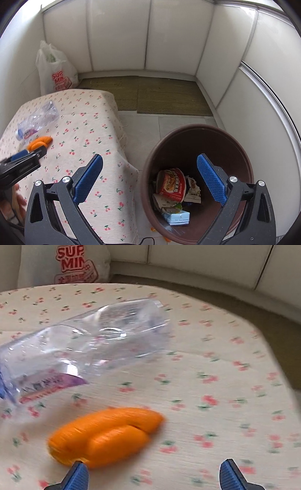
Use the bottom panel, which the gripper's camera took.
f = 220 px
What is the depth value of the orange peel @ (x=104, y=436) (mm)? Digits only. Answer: 138
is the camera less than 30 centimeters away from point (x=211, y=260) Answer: no
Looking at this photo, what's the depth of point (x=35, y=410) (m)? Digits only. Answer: 0.177
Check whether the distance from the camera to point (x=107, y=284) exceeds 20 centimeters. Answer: yes
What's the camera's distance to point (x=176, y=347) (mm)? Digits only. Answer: 234
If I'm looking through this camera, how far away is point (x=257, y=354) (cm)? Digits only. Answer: 24.2
